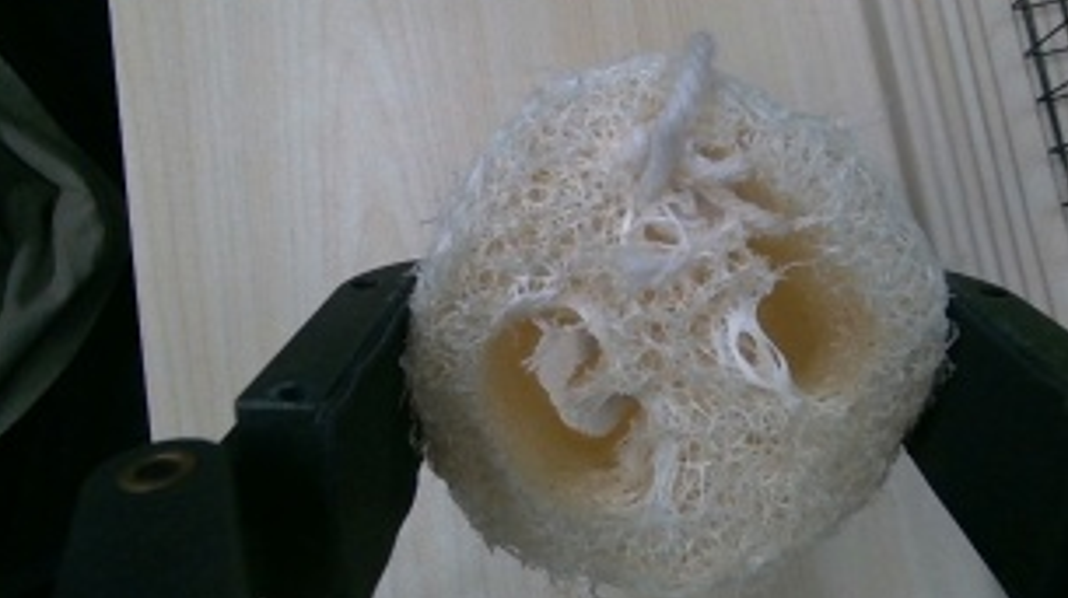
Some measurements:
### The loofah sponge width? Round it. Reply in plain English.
The estimated width of the loofah sponge is 5cm.

